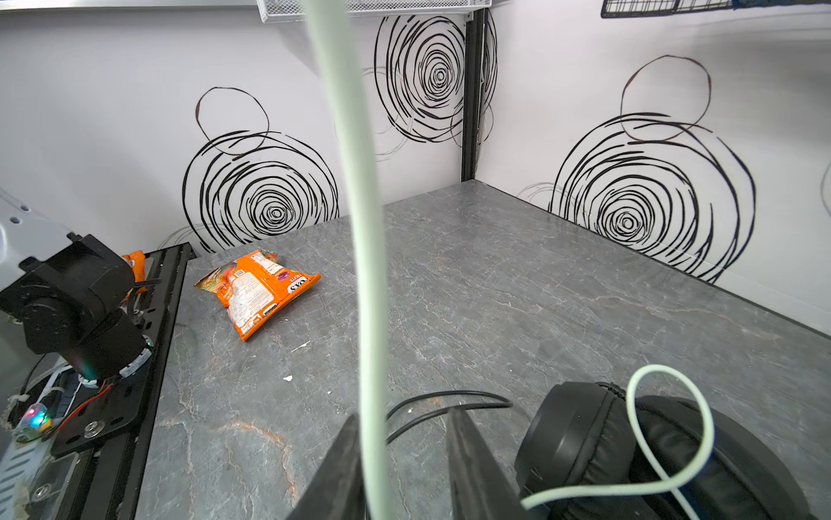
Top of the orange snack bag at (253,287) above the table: 51 mm
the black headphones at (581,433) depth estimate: 182 mm
